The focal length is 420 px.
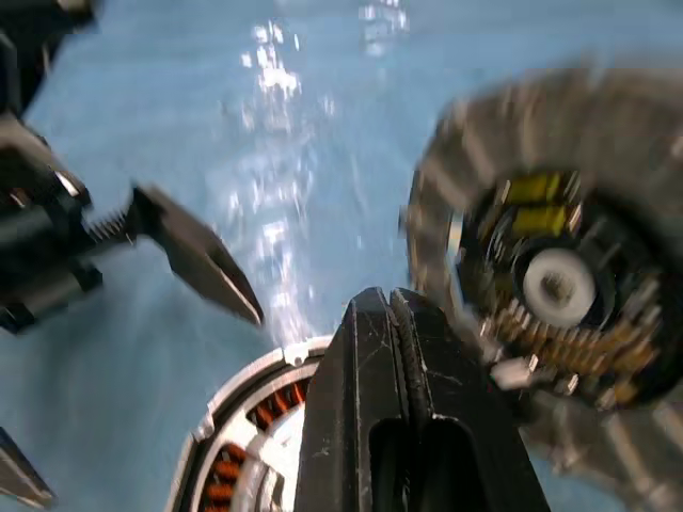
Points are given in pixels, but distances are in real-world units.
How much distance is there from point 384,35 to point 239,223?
0.270m

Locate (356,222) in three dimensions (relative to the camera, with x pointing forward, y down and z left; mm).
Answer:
(237, -20, -11)

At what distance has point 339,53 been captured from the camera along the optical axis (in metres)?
0.385

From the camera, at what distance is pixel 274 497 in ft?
0.411

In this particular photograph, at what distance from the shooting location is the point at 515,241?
0.102m

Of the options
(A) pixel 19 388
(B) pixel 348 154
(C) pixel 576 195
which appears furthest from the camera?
(B) pixel 348 154

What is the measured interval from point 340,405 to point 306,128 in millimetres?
271

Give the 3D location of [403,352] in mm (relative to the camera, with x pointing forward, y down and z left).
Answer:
(73, 16, -11)

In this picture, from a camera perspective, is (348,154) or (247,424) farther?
(348,154)

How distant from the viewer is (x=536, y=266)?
0.325ft

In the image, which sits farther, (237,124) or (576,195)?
(237,124)

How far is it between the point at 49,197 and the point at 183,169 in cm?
14.4

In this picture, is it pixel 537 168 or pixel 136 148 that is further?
pixel 136 148

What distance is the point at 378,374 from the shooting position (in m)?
0.067

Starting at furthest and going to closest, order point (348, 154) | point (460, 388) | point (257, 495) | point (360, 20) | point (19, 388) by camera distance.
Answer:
point (360, 20) > point (348, 154) > point (19, 388) > point (257, 495) > point (460, 388)

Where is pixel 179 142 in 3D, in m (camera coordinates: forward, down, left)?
(0.311, -0.086, 0.117)

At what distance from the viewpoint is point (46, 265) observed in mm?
156

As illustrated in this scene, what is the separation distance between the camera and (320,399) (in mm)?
68

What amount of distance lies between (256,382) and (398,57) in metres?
0.328

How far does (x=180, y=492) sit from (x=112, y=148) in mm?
273

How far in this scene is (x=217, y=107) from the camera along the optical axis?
34.1cm

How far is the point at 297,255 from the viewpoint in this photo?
22.3 centimetres

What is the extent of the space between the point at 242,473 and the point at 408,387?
0.285ft
